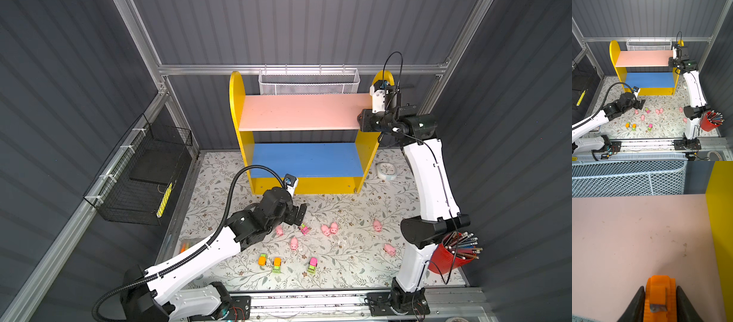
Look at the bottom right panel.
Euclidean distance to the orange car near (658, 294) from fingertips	27mm
